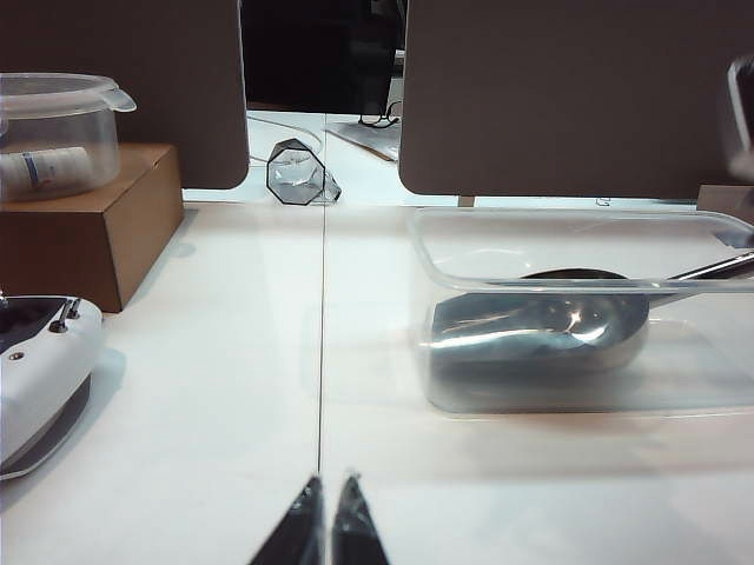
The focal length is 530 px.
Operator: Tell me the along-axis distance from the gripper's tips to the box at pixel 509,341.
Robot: Something like 21.2 centimeters.
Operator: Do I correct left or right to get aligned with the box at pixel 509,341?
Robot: For the box at pixel 509,341, it's right.
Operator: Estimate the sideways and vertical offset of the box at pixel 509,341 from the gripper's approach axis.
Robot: It's 8.4 centimeters right and 11.5 centimeters down in the gripper's frame.
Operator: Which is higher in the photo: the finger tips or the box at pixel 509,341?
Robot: In the photo, the box at pixel 509,341 appears higher than the finger tips.
